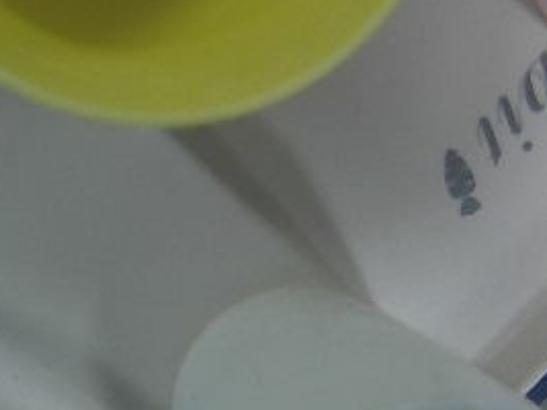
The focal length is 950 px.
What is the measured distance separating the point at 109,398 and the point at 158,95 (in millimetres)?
111

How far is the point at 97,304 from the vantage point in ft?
0.70

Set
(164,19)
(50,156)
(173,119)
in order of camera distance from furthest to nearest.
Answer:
1. (50,156)
2. (164,19)
3. (173,119)

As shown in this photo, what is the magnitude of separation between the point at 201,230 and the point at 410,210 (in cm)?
5.0

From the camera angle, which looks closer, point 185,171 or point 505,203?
point 185,171

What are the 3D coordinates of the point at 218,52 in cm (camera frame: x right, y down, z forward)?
(-0.8, -2.3, 14.5)

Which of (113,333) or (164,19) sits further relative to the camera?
(113,333)

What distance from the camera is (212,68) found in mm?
139

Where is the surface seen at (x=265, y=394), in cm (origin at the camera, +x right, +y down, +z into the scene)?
(-0.2, 3.4, 17.1)

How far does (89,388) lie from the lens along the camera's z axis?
21.7cm

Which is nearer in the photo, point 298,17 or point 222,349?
point 298,17

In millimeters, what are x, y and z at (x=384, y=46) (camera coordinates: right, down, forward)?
(24, -35, 215)

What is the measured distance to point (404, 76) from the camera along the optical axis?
0.715 feet

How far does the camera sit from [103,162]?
20.5 cm

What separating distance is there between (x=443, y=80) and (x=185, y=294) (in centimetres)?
7.6

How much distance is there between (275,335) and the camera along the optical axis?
0.634 feet

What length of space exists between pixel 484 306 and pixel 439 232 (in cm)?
2.4

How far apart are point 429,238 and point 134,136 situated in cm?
7.5

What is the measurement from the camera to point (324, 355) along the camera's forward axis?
0.580 ft

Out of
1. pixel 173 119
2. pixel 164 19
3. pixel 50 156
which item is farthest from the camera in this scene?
pixel 50 156

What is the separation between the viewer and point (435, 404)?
14.9 centimetres

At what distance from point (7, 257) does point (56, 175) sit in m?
0.02

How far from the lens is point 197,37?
0.15m
